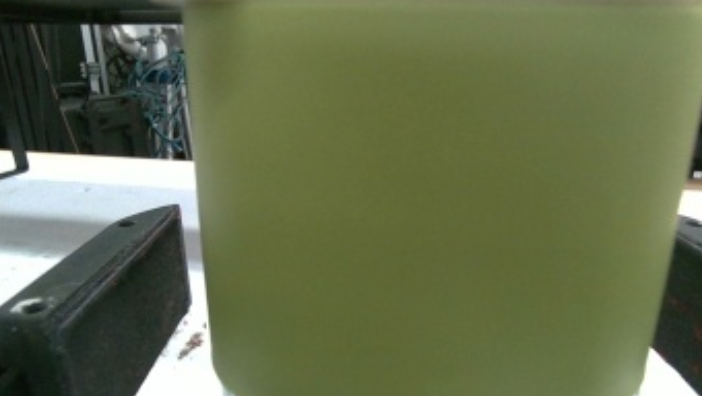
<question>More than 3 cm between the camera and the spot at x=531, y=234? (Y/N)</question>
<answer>Y.</answer>
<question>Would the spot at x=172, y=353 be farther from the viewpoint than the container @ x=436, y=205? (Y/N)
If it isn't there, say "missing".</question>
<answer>Y.</answer>
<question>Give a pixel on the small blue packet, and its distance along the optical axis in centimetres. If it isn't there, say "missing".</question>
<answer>missing</answer>
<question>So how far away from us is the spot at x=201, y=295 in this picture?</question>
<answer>About 22.7 cm from the camera.</answer>
